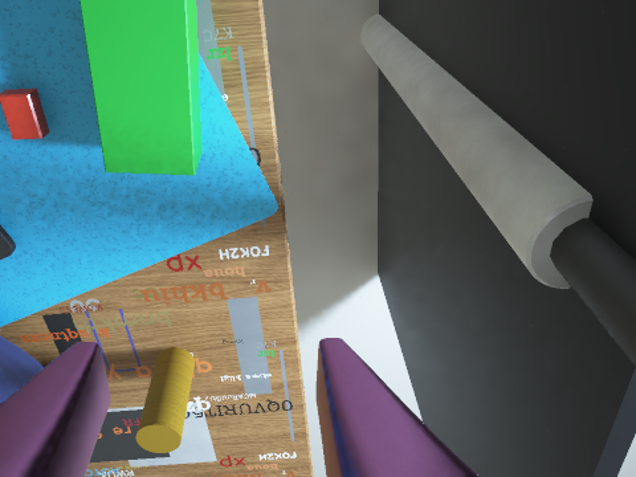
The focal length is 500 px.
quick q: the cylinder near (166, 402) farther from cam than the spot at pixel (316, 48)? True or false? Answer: False.
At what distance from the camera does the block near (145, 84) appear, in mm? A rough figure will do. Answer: 299 mm.
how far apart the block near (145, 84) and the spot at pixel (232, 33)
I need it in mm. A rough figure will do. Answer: 71 mm.
